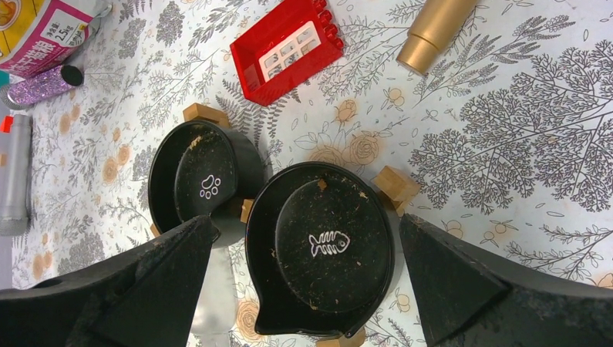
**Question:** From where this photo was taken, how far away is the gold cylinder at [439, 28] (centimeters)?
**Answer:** 24.0

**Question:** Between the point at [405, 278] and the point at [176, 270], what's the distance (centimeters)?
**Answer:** 20.0

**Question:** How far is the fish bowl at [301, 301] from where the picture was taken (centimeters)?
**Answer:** 27.3

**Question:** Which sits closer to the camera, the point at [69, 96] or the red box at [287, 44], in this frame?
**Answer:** red box at [287, 44]

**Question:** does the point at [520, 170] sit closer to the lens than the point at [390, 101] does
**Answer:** Yes.

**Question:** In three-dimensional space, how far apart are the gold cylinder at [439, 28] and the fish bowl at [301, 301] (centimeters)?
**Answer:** 23.4

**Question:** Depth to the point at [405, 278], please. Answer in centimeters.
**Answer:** 26.0

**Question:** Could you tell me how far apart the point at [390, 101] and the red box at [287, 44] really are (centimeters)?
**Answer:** 12.8

